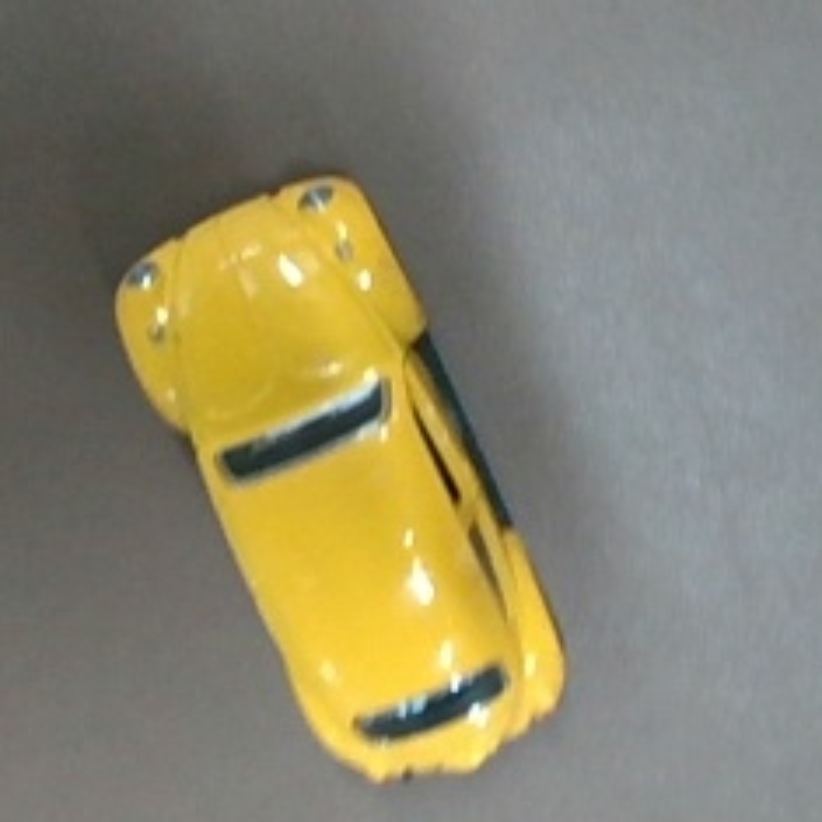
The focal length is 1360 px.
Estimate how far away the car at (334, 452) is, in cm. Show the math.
Real size ≈ 9.6 cm
Edge pixels: (216, 214), (486, 759)
Size in pixels = √((486 − 216)² + (759 − 214)²) = 608 px
Distance from the camera = focal length × real size / size in pixels = 1360 × 9.6 / 608 = 21.5 cm
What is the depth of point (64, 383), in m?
0.232
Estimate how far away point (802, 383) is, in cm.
23.5
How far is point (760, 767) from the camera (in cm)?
24.7
